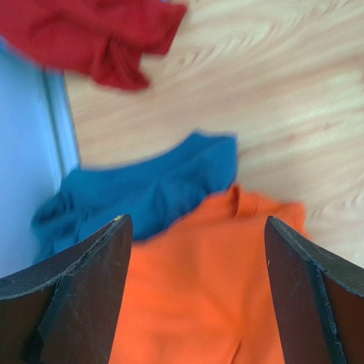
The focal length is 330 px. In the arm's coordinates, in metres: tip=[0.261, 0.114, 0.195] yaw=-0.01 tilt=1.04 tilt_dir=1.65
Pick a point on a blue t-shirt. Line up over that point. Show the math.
Blue t-shirt: at (153, 190)
Where the gripper would land: (223, 231)
Offset right in the image ≈ -0.067 m
Offset up in the image ≈ 0.038 m
Image right, in the arm's axes = (cos(yaw), sin(yaw)) = (cos(-0.01), sin(-0.01)) = (1.000, -0.010)
Image up, in the arm's axes = (-sin(yaw), cos(yaw)) = (0.010, 1.000)
Move = offset right · image right + offset up · image up = -0.067 · (1.000, -0.010) + 0.038 · (0.010, 1.000) = (-0.067, 0.039) m
Target = tip + move = (0.261, 0.114) + (-0.067, 0.039) = (0.194, 0.153) m
Distance to move = √((-0.067)² + 0.039²) = 0.078 m
Lined up already (within 0.02 m)? 0.078 ≥ 0.02, so no
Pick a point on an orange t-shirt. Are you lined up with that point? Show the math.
Orange t-shirt: at (207, 295)
Where the gripper would land: (223, 231)
Offset right in the image ≈ -0.017 m
Offset up in the image ≈ -0.056 m
Image right, in the arm's axes = (cos(yaw), sin(yaw)) = (cos(-0.01), sin(-0.01)) = (1.000, -0.010)
Image up, in the arm's axes = (-sin(yaw), cos(yaw)) = (0.010, 1.000)
Move = offset right · image right + offset up · image up = -0.017 · (1.000, -0.010) + (-0.056) · (0.010, 1.000) = (-0.018, -0.056) m
Target = tip + move = (0.261, 0.114) + (-0.018, -0.056) = (0.243, 0.058) m
Distance to move = √((-0.018)² + (-0.056)²) = 0.059 m
Lined up (within 0.02 m)? 0.059 ≥ 0.02, so no
